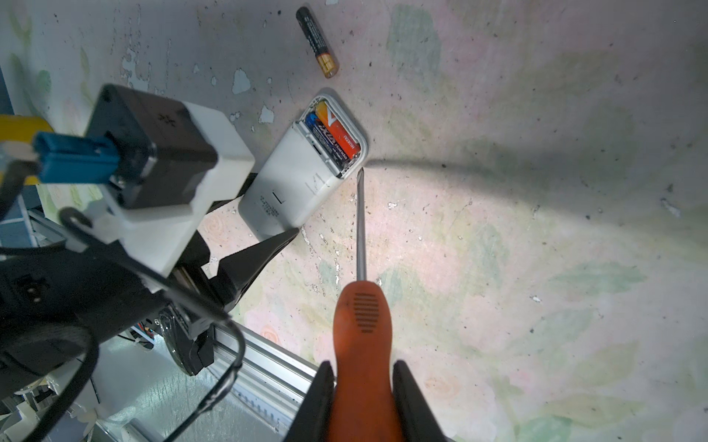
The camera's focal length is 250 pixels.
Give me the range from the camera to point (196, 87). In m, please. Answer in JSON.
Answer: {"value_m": 0.234}
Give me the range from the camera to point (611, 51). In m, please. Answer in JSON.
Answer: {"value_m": 0.124}
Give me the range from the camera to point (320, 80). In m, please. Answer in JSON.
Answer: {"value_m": 0.185}
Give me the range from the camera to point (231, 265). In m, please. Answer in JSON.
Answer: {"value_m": 0.165}
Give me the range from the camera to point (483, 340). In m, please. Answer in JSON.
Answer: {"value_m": 0.190}
